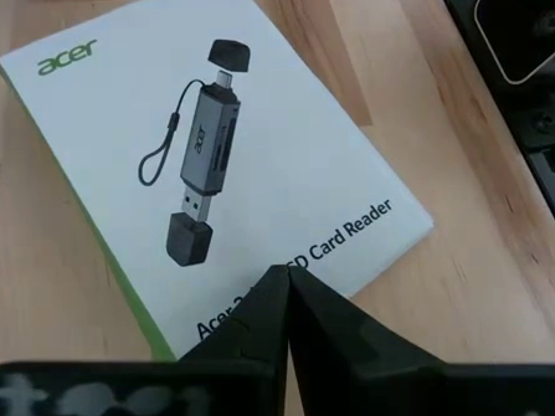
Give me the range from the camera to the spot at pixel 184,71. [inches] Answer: About 4.7 in.
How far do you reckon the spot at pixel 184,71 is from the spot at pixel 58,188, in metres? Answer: About 0.052 m.
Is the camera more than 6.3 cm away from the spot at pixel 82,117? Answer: Yes.
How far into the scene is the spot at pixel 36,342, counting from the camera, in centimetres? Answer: About 10.2 cm.
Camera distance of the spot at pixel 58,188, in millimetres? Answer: About 119 mm.
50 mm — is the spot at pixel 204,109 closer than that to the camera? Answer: No.
